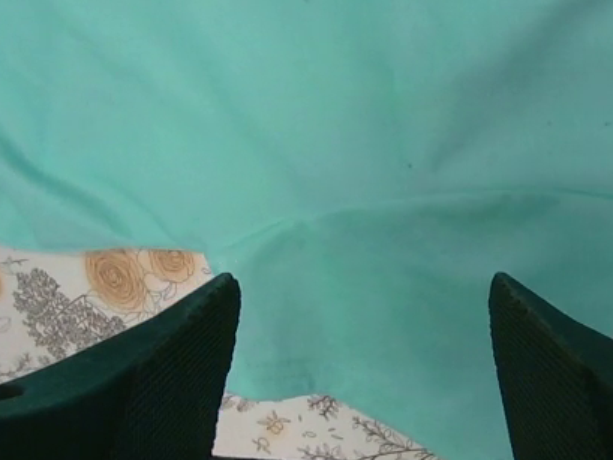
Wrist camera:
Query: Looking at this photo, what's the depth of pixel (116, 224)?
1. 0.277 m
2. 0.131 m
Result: 1
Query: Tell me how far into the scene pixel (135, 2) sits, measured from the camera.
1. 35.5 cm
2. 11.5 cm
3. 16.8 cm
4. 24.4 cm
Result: 4
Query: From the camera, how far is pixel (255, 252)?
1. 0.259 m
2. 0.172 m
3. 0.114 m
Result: 1
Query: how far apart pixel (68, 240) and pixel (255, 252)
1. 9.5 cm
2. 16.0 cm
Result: 1
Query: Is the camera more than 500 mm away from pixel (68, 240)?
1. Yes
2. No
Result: 2
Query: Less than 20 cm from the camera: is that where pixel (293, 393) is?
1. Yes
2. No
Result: 2
